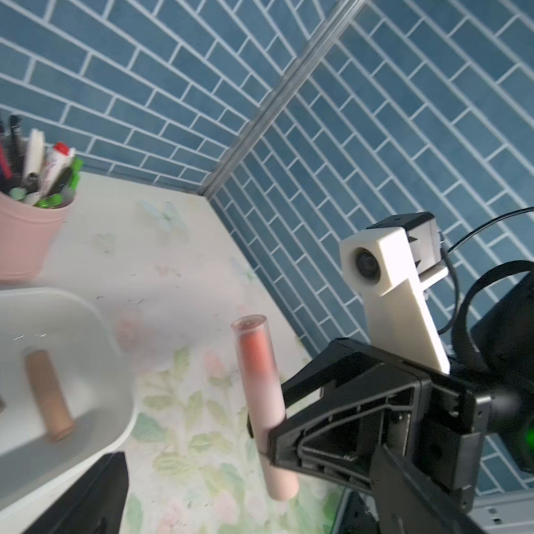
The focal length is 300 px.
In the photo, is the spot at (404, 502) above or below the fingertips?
Below
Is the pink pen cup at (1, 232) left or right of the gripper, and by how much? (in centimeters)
23.6 centimeters left
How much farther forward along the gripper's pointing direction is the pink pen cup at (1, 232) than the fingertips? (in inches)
About 8.5 inches
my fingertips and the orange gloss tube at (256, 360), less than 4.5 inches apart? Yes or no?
Yes
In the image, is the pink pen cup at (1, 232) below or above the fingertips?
Above
